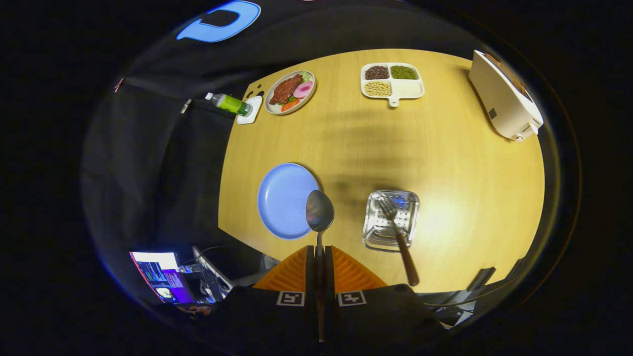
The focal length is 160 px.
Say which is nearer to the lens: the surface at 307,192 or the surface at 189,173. The surface at 307,192.
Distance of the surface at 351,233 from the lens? 0.326 m.
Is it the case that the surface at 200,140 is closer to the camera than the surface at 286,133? No.
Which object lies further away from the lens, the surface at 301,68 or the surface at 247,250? The surface at 247,250.
